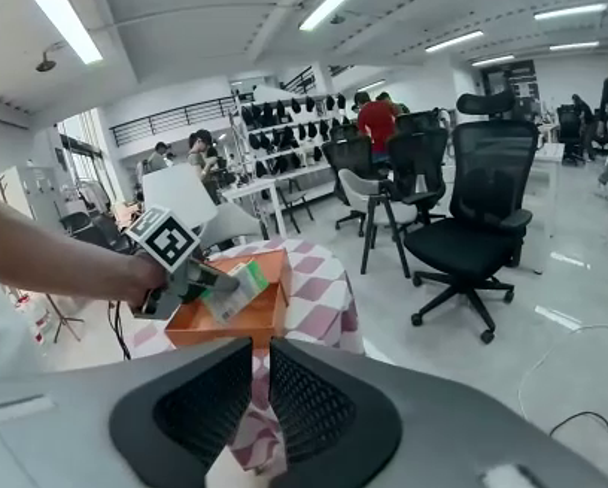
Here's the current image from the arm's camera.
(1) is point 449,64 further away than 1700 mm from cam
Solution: Yes
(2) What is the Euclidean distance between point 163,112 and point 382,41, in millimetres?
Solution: 4815
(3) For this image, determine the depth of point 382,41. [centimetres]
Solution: 350.8
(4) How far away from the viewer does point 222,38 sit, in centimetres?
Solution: 234.4
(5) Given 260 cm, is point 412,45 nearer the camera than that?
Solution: No
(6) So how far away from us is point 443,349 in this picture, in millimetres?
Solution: 1052
